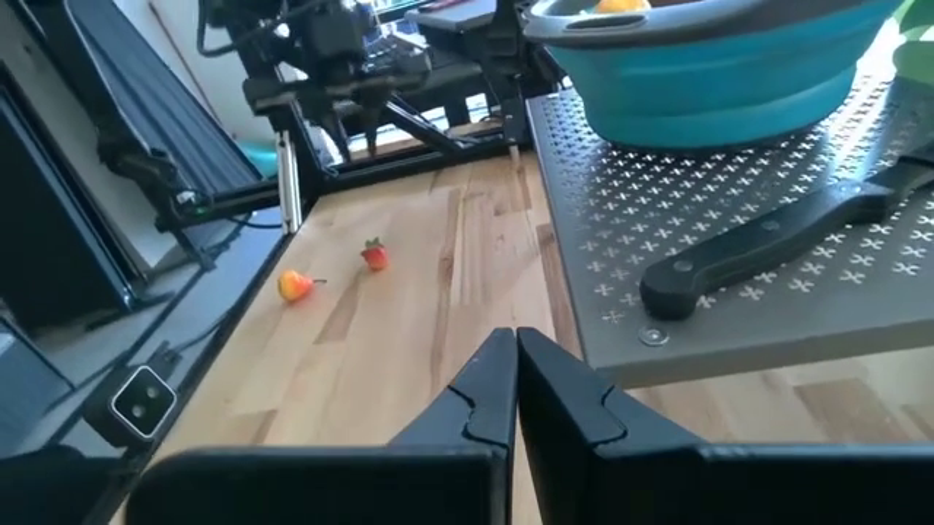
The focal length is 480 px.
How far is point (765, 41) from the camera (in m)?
0.185
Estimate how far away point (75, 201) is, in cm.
215.8
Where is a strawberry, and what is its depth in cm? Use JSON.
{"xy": [374, 254], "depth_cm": 50.2}
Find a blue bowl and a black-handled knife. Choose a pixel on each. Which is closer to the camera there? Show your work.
Blue bowl: pixel (721, 86), depth ≈ 20.6 cm
Black-handled knife: pixel (763, 242), depth ≈ 16.3 cm
Compare the depths: 16.3 < 20.6
Answer: black-handled knife
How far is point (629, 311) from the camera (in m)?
0.167
